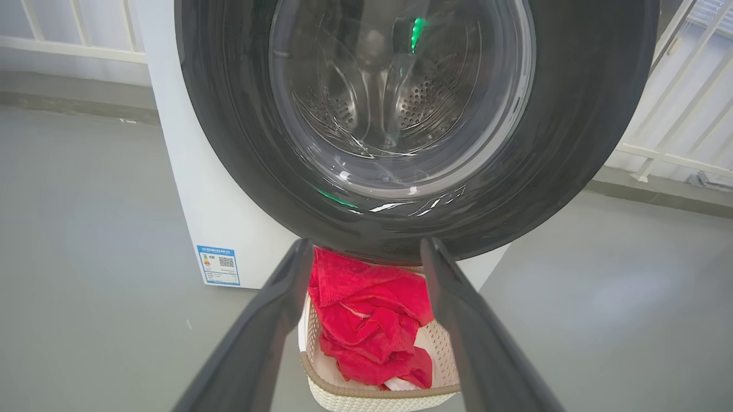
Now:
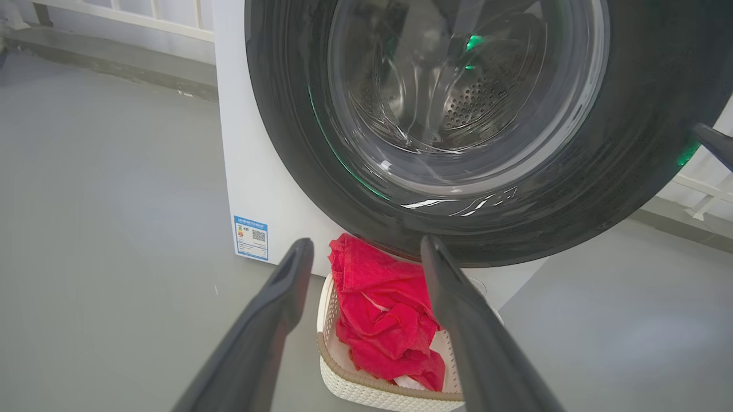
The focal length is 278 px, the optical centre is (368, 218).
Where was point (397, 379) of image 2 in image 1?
[387, 382]
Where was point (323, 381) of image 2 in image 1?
[315, 399]
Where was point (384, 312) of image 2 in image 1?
[365, 318]
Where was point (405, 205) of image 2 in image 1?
[371, 209]
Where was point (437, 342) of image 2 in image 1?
[421, 338]
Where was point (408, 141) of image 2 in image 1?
[363, 148]
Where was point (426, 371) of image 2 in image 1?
[414, 369]
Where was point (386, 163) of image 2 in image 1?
[344, 174]
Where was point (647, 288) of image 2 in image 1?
[607, 251]
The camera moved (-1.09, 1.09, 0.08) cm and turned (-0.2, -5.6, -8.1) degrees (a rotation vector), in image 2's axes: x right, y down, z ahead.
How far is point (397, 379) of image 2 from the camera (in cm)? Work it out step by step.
Match in image 1: (387, 382)
Lens distortion: small
Without the rotation = (387, 382) rotated by (0.2, 5.6, 8.1) degrees = (391, 385)
Parallax in x = 391 - 397 = -6 px, too small to triangulate
Estimated depth ≈ 45.5 cm
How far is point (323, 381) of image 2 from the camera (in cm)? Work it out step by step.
Match in image 1: (315, 399)
Lens distortion: small
Without the rotation = (315, 399) rotated by (0.2, 5.6, 8.1) degrees = (318, 387)
Parallax in y = 387 - 381 = 6 px, too small to triangulate
Estimated depth ≈ 47.2 cm
